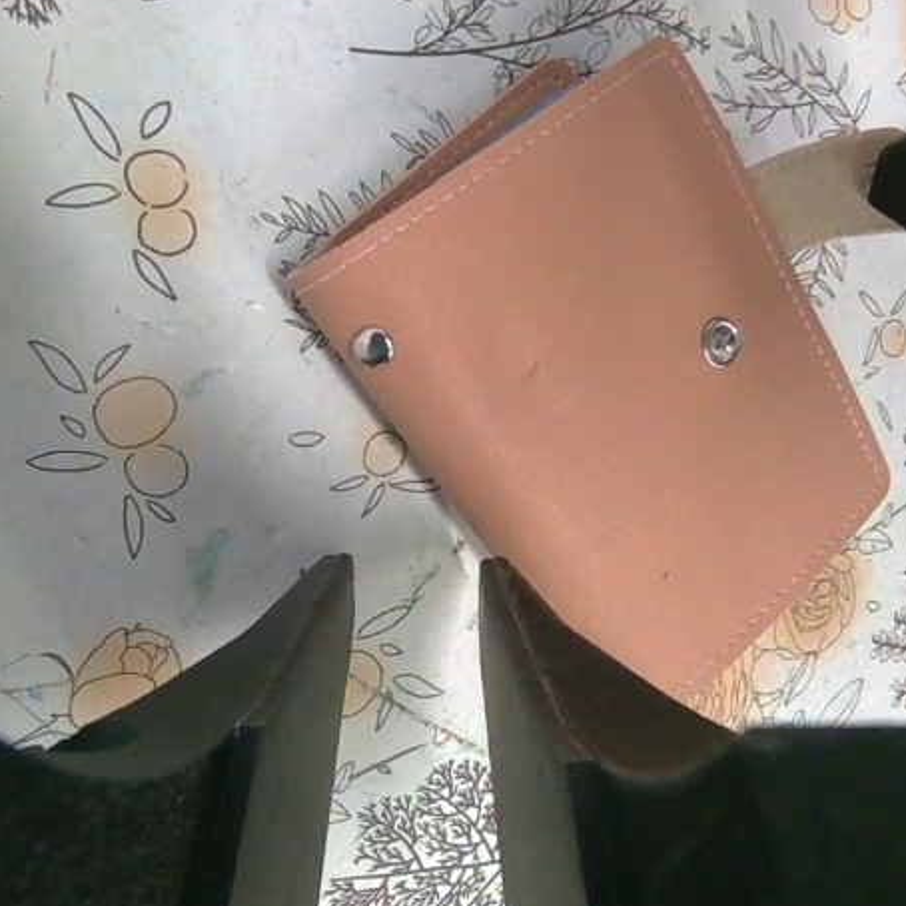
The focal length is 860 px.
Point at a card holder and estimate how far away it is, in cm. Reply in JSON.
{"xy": [557, 306], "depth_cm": 14.6}
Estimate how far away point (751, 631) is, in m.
0.167
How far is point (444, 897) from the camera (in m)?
0.167
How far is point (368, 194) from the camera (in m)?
0.148
